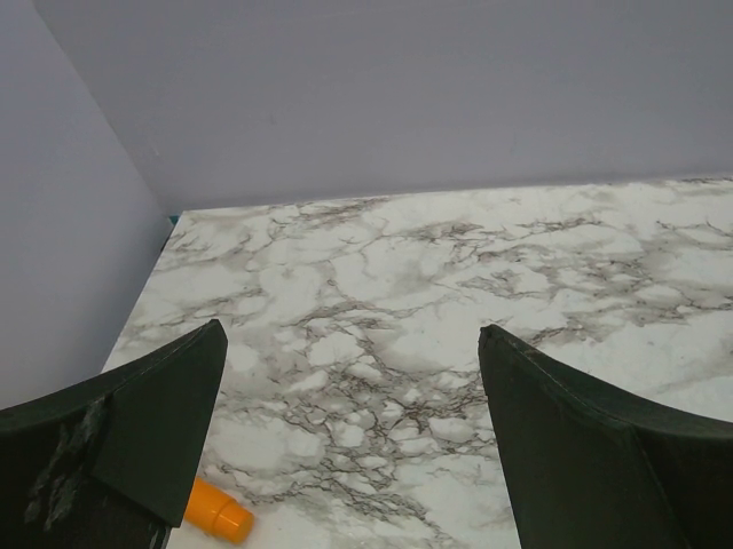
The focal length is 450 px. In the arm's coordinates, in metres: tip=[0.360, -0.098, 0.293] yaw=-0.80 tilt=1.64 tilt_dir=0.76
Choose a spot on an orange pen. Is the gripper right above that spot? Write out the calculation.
Orange pen: at (214, 511)
Where the gripper would land: (402, 546)
Gap right in the image ≈ -0.147 m
Gap up in the image ≈ 0.023 m
Image right, in the arm's axes = (cos(yaw), sin(yaw)) = (cos(-0.80), sin(-0.80)) = (0.697, -0.717)
Image up, in the arm's axes = (-sin(yaw), cos(yaw)) = (0.717, 0.697)
Move = gap right × image right + gap up × image up = -0.147 × (0.697, -0.717) + 0.023 × (0.717, 0.697) = (-0.086, 0.121) m
Goal = tip + move = (0.360, -0.098) + (-0.086, 0.121) = (0.274, 0.023) m
Distance to move = √((-0.086)² + 0.121²) = 0.148 m
Lined up (within 0.02 m)? 0.148 ≥ 0.02, so no
